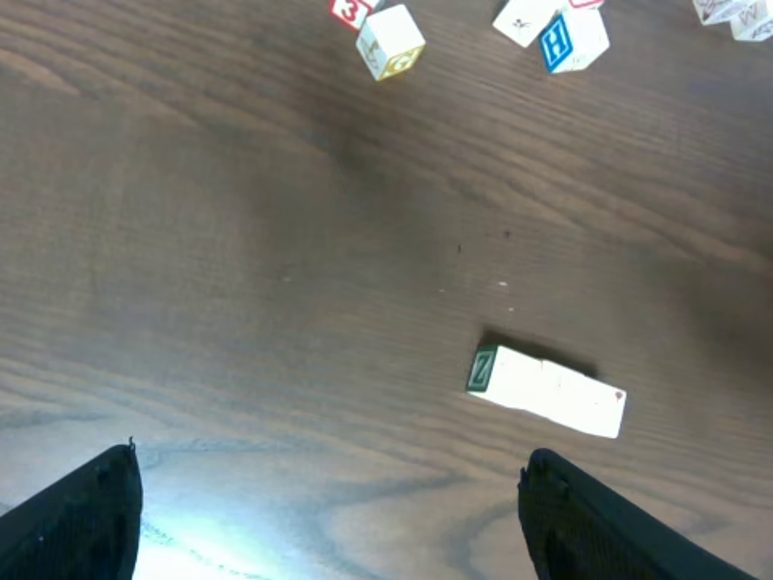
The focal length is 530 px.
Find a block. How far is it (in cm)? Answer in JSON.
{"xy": [390, 42], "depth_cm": 32.9}
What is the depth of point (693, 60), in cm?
41.2
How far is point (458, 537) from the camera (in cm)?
31.9
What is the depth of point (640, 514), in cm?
6.8
